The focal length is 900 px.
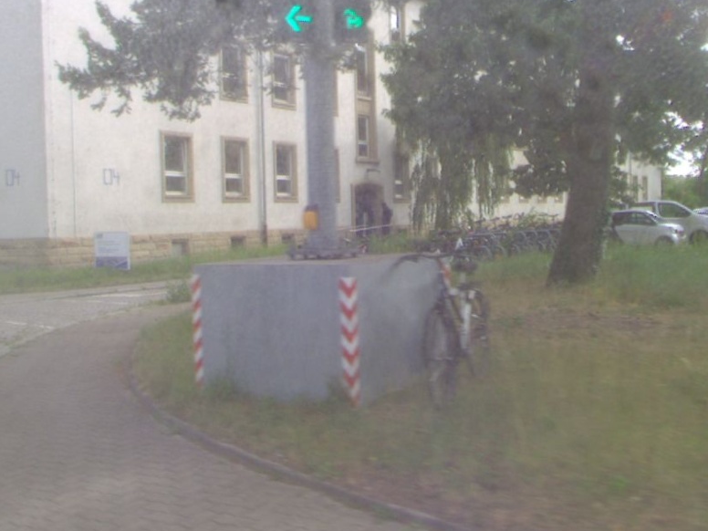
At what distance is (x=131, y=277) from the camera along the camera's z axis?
23116mm

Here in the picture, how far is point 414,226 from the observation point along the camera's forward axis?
1624 inches

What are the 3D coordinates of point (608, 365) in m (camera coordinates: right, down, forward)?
(1.95, 0.73, 6.97)

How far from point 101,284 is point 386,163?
20840 millimetres

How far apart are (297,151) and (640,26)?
25.0m

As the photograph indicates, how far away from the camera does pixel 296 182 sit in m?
35.0

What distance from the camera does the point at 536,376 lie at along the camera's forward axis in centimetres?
632

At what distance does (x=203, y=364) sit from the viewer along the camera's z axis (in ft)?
21.7

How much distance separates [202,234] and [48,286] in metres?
9.75

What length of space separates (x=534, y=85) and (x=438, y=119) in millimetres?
3578

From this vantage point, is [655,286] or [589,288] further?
[589,288]

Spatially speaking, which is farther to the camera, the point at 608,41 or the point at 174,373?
the point at 608,41

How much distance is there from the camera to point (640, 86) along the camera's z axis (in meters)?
10.5

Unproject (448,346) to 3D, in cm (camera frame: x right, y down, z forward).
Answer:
(71, 58, 683)

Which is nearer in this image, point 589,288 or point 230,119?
point 589,288

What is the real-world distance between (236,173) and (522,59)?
13.2 metres

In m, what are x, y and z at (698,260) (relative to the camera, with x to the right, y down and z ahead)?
(5.51, -0.09, 14.53)

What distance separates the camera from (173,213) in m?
29.3

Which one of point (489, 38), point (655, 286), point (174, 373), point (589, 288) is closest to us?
point (174, 373)

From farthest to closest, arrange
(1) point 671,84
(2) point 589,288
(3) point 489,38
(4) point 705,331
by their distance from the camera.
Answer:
(3) point 489,38 > (2) point 589,288 > (1) point 671,84 > (4) point 705,331

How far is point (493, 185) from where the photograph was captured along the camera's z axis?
132 feet

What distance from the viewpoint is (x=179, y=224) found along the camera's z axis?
2954 cm

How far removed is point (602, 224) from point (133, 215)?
1783 cm
